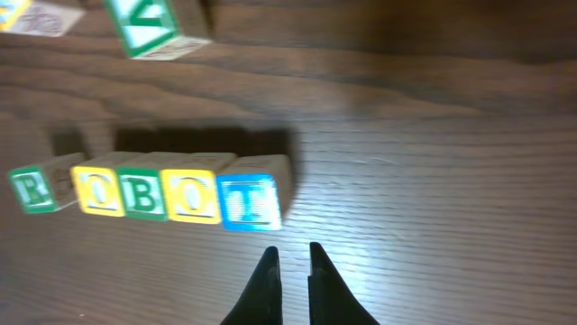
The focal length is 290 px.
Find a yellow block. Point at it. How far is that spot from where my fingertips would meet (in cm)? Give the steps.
Where the fingertips would meet: pixel (284, 268), depth ≈ 9.5 cm
Yellow block: pixel (95, 179), depth ≈ 16.3 cm
Ahead = object depth − fingertip depth = 16.3 − 9.5 = 6.8 cm
Right of the fingertips ≈ -10.7 cm
Down from the fingertips ≈ -2.5 cm
Distance = √(ahead² + right² + down²) = √(6.8² + (-10.7)² + (-2.5)²) = 12.9 cm
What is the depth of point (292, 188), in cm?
16.7
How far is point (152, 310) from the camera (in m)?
0.232
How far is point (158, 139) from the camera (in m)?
0.181
